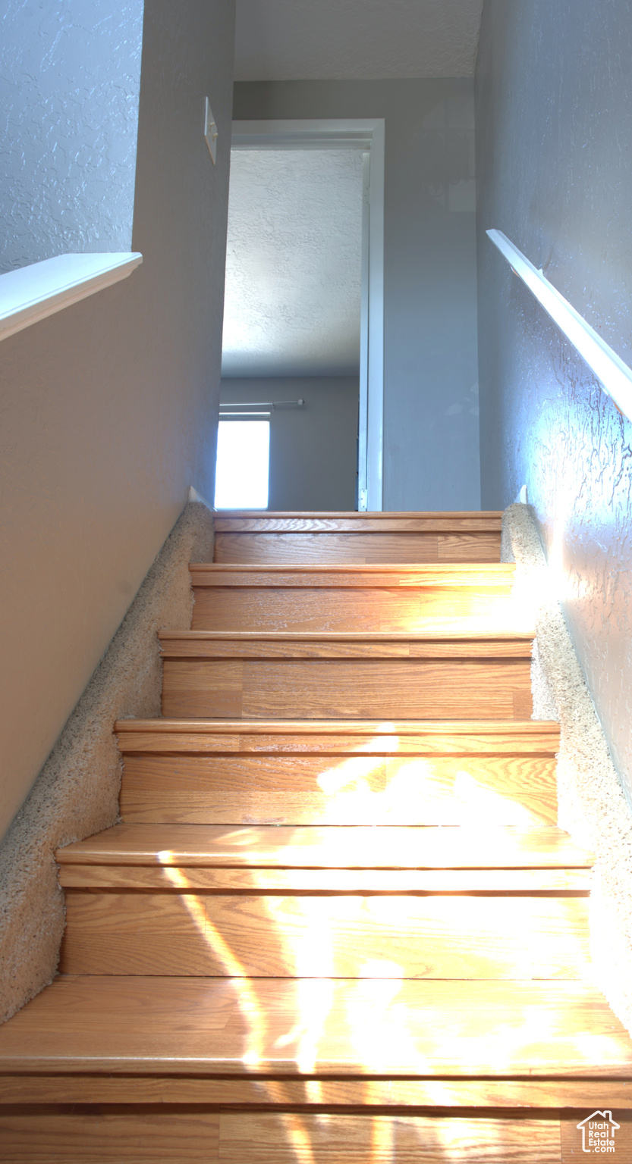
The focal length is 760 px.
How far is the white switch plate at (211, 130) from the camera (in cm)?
220.9
